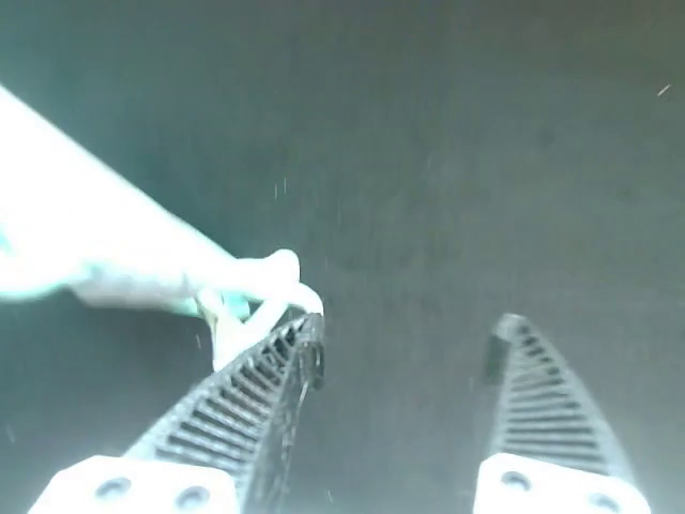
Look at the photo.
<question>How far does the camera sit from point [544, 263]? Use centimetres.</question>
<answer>About 28.8 centimetres.</answer>
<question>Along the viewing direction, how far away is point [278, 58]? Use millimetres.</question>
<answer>The camera is 299 millimetres from point [278, 58].</answer>
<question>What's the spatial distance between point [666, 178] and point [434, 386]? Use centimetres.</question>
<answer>About 19.9 centimetres, straight-line.</answer>
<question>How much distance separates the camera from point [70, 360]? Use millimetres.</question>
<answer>253 millimetres.</answer>
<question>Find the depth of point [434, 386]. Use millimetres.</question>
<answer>I'd say 269 millimetres.</answer>
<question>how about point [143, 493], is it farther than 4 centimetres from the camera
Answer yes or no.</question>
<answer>yes</answer>
